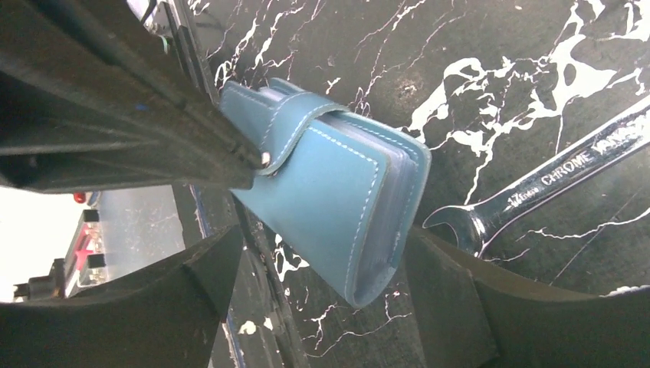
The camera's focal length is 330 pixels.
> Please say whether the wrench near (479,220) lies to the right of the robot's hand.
yes
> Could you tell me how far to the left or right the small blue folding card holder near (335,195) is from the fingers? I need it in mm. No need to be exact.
From here, 5mm to the right.
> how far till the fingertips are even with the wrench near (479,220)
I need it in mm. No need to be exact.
I'd say 14mm.
